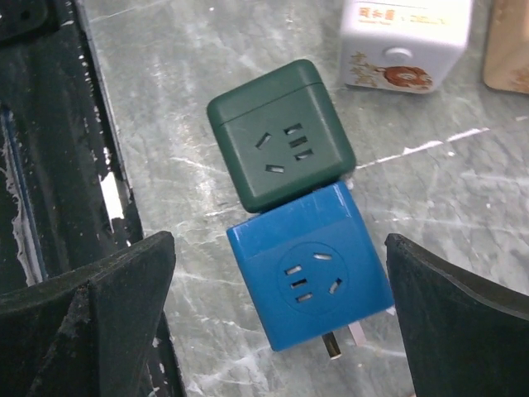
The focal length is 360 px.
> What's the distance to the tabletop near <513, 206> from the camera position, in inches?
Roughly 8.1 inches
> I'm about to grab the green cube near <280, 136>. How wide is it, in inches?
Roughly 2.1 inches
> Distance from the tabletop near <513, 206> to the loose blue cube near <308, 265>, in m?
Roughly 0.132 meters
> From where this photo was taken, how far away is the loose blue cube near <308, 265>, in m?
Roughly 0.155 meters
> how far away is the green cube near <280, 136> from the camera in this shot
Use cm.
Roughly 16.1 centimeters
